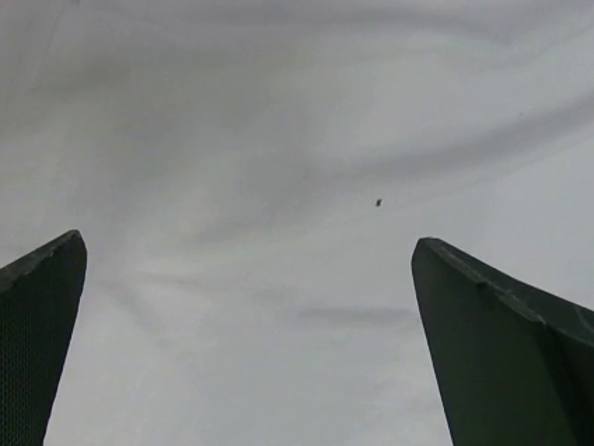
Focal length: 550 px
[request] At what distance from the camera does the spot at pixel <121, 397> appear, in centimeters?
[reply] Roughly 23.0 cm.
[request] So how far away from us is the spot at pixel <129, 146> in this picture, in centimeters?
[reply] Roughly 19.4 cm.
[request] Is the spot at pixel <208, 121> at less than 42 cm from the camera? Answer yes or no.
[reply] yes
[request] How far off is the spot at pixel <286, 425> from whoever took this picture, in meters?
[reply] 0.266 m from the camera.
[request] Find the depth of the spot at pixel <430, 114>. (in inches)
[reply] Depth: 9.2 in.
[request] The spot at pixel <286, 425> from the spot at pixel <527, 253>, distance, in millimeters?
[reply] About 144 mm apart.
